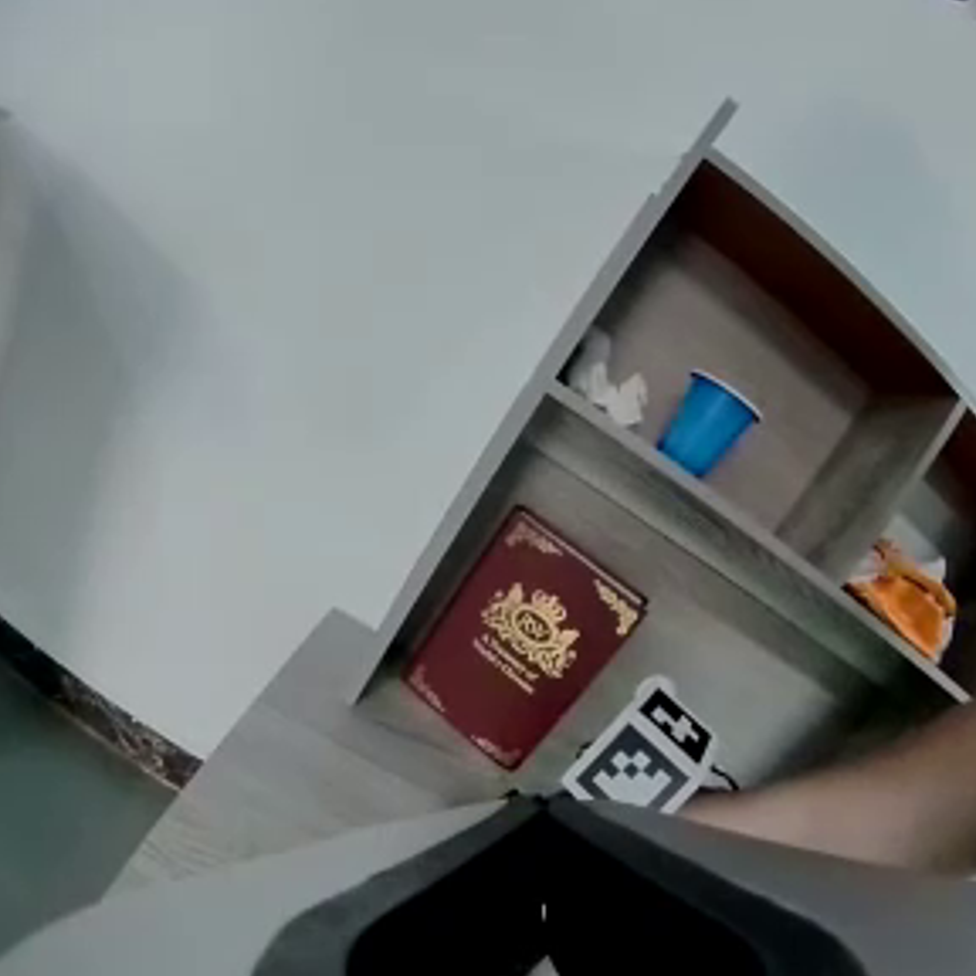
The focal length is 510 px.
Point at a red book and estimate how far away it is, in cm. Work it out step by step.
Position in the image: (530, 638)
Endpoints: (453, 589), (584, 691)
Apparent size = sqrt((584 - 453)^2 + (691 - 589)^2) = 166 px
Physical size: about 16.3 cm
Depth = focal length * physical size / apparent size = 510 * 16.3 / 166 = 50.1 cm
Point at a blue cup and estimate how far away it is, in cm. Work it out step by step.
Position in the image: (713, 418)
Endpoints: (679, 467), (731, 388)
Apparent size = sqrt((731 - 679)^2 + (467 - 388)^2) = 95 px
Physical size: about 8.0 cm
Depth = focal length * physical size / apparent size = 510 * 8.0 / 95 = 42.9 cm
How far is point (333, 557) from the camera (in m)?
0.558
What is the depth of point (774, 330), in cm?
47.9
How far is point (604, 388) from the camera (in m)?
0.429
